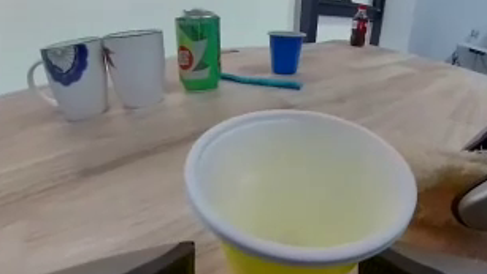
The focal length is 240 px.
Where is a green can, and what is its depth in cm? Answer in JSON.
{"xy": [197, 29], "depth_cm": 29.8}
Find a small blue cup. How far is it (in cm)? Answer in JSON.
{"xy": [286, 43], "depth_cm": 41.7}
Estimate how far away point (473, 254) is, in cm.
11.8
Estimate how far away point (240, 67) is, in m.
0.49
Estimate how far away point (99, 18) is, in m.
0.64
